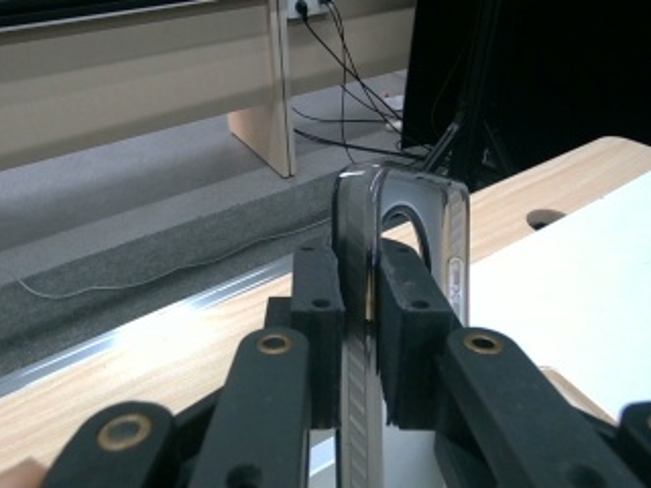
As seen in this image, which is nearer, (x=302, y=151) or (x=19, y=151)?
(x=19, y=151)

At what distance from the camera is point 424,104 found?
1548 mm

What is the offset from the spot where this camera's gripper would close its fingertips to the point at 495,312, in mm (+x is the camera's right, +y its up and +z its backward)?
(123, -45, -228)

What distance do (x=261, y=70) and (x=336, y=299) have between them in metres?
1.597

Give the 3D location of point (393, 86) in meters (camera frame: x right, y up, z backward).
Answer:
(0.336, 0.781, -2.191)

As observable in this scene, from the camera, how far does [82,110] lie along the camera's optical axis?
130.9cm

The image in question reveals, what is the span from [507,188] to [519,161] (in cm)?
104.4

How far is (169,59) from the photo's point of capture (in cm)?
136.4

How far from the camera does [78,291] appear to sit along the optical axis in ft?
4.446

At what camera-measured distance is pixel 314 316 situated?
78 millimetres

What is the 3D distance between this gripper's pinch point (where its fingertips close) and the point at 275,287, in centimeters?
29.3

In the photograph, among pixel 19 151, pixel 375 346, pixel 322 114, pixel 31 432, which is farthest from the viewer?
pixel 322 114

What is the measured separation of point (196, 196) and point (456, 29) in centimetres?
110.9

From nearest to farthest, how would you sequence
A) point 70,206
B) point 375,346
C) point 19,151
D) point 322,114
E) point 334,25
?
1. point 375,346
2. point 19,151
3. point 334,25
4. point 70,206
5. point 322,114

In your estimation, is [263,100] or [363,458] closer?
[363,458]

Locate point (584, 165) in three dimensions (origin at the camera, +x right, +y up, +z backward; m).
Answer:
(0.323, 0.098, -0.554)

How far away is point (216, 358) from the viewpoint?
339 mm

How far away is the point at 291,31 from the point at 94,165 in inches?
44.29

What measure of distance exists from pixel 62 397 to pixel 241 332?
13.7 centimetres

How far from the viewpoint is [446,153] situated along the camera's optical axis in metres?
1.526

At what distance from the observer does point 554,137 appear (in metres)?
1.313

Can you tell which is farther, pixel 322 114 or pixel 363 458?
pixel 322 114

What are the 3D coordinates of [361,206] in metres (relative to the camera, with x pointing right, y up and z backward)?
(0.008, 0.009, -0.103)

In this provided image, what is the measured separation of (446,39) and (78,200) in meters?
1.504

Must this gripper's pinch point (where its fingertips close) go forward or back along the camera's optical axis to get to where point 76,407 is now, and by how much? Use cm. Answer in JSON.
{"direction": "forward", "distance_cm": 19.4}

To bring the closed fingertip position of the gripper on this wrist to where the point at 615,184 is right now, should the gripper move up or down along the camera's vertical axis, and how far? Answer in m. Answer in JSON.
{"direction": "up", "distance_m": 0.078}

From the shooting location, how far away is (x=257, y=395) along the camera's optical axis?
5.9 centimetres
